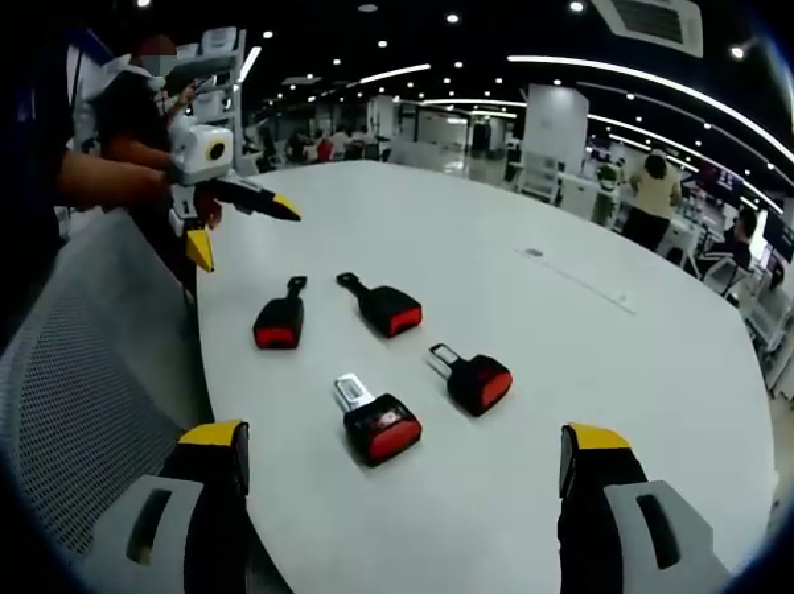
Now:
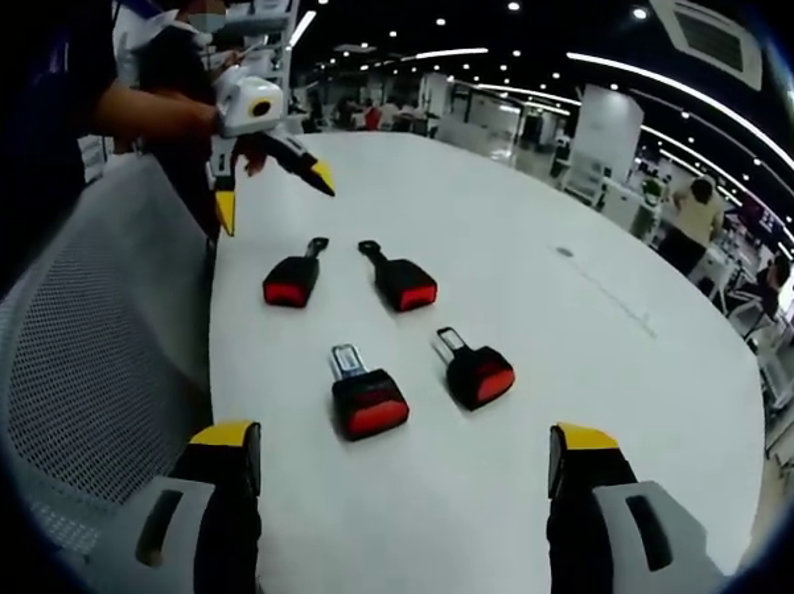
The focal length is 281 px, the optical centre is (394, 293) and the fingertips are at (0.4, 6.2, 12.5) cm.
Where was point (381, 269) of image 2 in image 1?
[363, 299]
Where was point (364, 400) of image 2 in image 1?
[378, 425]
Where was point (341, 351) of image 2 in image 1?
[343, 383]
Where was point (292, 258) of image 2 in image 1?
[275, 300]
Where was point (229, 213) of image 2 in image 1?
[205, 250]
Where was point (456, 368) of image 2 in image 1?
[455, 381]
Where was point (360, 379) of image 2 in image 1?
[369, 406]
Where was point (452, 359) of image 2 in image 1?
[450, 373]
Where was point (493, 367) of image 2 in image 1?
[490, 373]
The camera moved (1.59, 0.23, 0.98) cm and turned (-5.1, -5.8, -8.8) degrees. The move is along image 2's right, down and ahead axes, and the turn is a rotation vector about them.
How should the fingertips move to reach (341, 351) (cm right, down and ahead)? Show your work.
Same point in image 1: (343, 383)
Lens distortion: too large to triangulate
Depth by eye ≈ 25.3 cm
Right of the camera ≈ -4.9 cm
Down from the camera ≈ 5.4 cm
From the fingertips = (right, down, depth) - fingertips = (-4.9, 5.4, 25.3) - (0.4, 6.2, 12.5) = (-5.3, -0.8, 12.8) cm
Between the fingers? no
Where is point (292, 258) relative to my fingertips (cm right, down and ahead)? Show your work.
Same point in image 1: (275, 300)
Lens distortion: too large to triangulate
Depth by eye ≈ 33.2 cm
Right of the camera ≈ -12.7 cm
Down from the camera ≈ -4.4 cm
From the fingertips = (right, down, depth) - fingertips = (-12.7, -4.4, 33.2) - (0.4, 6.2, 12.5) = (-13.1, -10.6, 20.7) cm
Between the fingers? no
